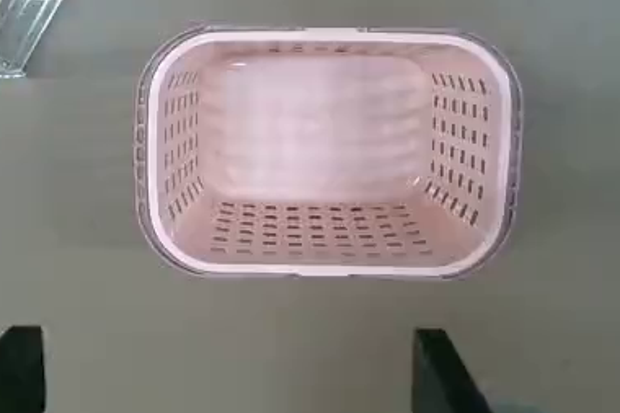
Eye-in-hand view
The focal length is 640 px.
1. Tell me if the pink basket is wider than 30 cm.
no
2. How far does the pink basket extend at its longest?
About 30.0 cm, I think.
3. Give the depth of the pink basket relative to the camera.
It's roughly 66.7 cm from the lens.
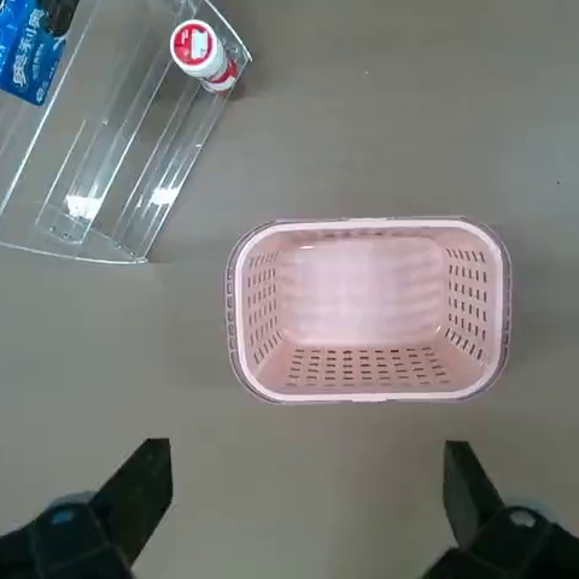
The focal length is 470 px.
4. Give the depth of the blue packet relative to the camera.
It's roughly 38.0 cm from the lens.
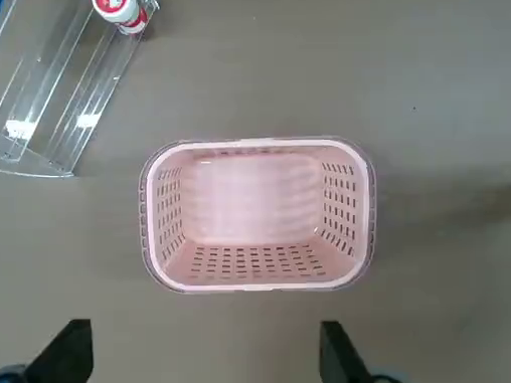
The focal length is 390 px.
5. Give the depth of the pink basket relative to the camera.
It's roughly 66.9 cm from the lens.
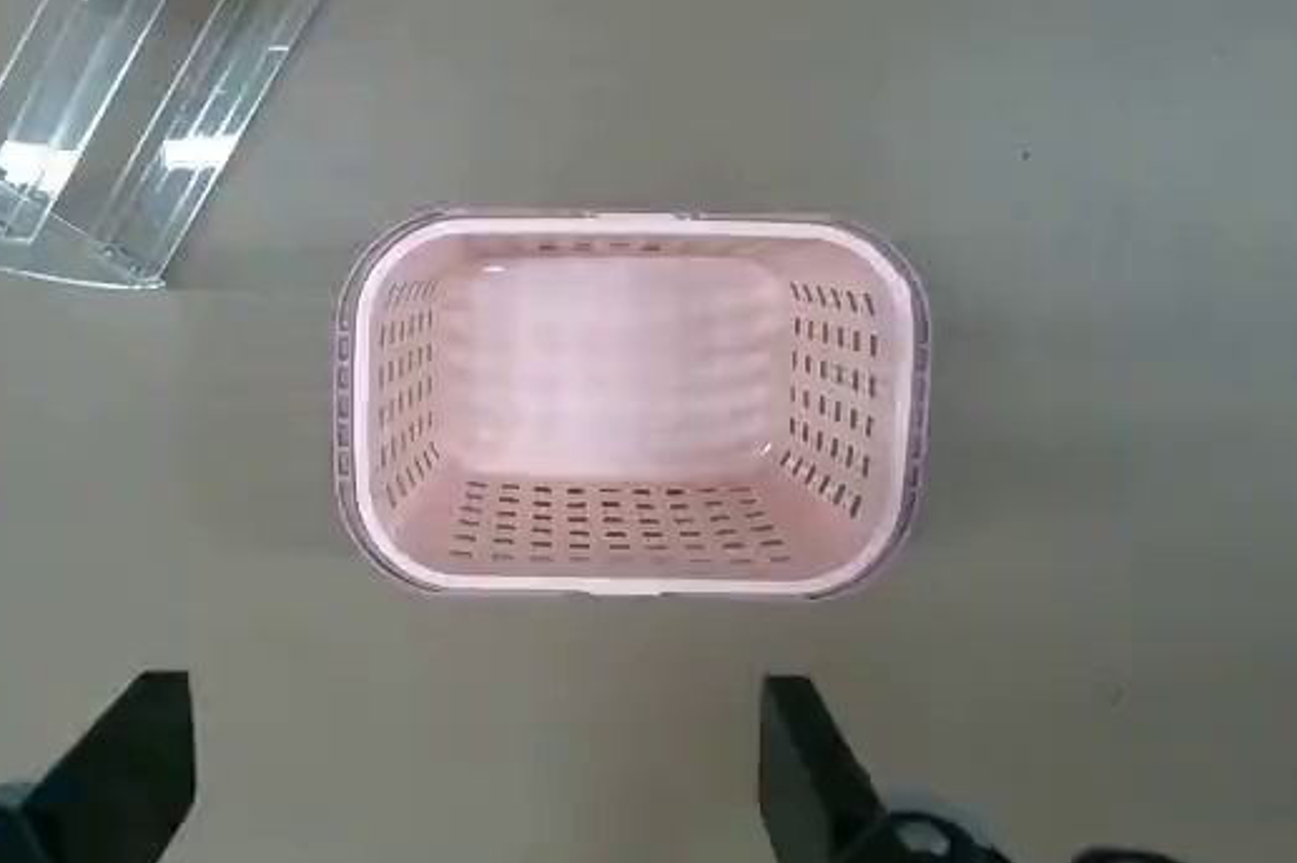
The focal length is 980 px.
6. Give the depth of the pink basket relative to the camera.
It's roughly 66.6 cm from the lens.
